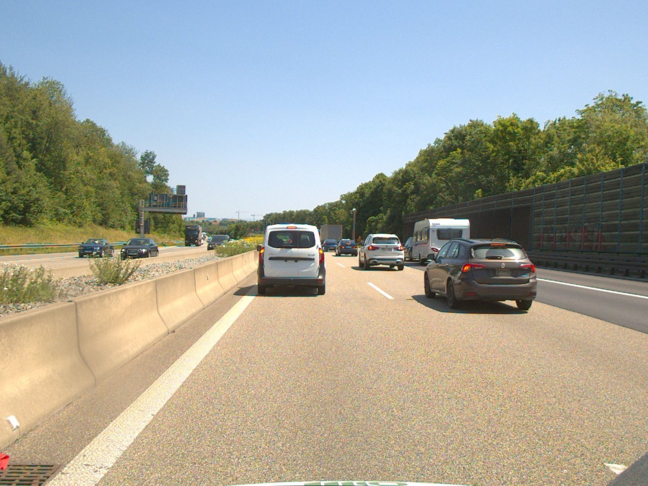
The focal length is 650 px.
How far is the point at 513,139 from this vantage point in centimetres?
6701

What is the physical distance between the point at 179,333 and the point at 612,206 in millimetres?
28728

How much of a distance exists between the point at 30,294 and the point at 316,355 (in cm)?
345

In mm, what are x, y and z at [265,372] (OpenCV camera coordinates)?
(-651, 1363, 7240)

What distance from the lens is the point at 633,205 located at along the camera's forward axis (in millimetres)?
30855

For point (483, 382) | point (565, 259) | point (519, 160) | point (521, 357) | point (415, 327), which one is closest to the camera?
point (483, 382)

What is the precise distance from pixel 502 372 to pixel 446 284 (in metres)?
7.84

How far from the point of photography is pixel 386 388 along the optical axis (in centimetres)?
650

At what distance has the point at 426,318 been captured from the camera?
11930mm

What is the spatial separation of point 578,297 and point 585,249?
20.8 metres

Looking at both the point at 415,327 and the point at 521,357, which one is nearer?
the point at 521,357

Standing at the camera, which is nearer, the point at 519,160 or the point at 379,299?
the point at 379,299

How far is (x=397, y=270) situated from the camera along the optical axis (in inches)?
1134

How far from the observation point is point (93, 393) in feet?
20.0

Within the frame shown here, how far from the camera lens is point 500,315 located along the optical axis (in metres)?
12.6

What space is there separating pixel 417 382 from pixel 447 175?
72080mm

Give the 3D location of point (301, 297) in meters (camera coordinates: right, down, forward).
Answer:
(-0.55, 1.26, 15.81)

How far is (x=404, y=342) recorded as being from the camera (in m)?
9.22

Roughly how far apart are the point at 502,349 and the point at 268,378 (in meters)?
3.57

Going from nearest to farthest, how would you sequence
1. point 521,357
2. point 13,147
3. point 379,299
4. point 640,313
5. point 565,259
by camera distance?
point 521,357 → point 640,313 → point 379,299 → point 565,259 → point 13,147

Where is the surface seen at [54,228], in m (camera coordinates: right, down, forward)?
(-30.73, -1.60, 74.52)

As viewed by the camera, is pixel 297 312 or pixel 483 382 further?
pixel 297 312

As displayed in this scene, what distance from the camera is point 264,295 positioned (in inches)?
634
